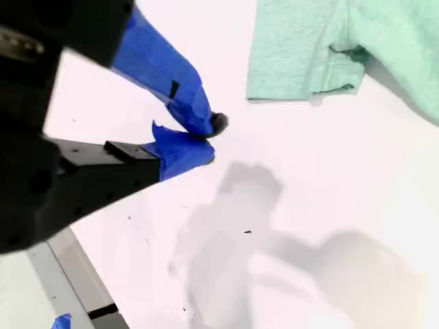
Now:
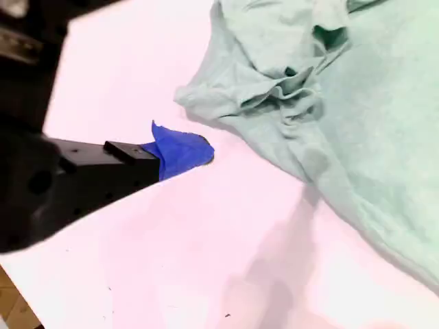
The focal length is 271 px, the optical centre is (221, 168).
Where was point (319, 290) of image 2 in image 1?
[395, 270]
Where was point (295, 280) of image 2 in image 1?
[362, 247]
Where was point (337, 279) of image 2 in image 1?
[429, 265]
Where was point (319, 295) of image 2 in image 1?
[391, 275]
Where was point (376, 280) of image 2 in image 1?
out of view
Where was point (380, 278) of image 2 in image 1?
out of view
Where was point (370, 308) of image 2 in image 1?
out of view
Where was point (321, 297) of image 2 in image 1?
[393, 279]
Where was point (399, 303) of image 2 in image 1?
out of view
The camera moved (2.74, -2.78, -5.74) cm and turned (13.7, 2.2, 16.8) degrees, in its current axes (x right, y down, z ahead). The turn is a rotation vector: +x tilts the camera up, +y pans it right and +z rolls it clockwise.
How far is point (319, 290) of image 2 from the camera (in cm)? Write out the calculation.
In image 1: (395, 270)
Lens distortion: small
Without the rotation = (395, 270) rotated by (-13.7, -2.2, -16.8) degrees = (431, 287)
Parallax in x = 431 - 319 = 112 px
Pixels from centre = 431 - 221 = 210 px
Depth = (focal length * move right - pixels from centre * move ahead) / parallax = (271 * 2.74 - 210 * (-5.74)) / 112 = (742.54 - (-1205.4)) / 112 = 1947.94 / 112 = 17.4 cm
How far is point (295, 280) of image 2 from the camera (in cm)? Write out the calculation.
In image 1: (362, 247)
Lens distortion: small
Without the rotation = (362, 247) rotated by (-13.7, -2.2, -16.8) degrees = (388, 273)
Parallax in x = 388 - 295 = 93 px
Pixels from centre = 388 - 221 = 167 px
Depth = (focal length * move right - pixels from centre * move ahead) / parallax = (271 * 2.74 - 167 * (-5.74)) / 93 = (742.54 - (-958.58)) / 93 = 1701.12 / 93 = 18.3 cm
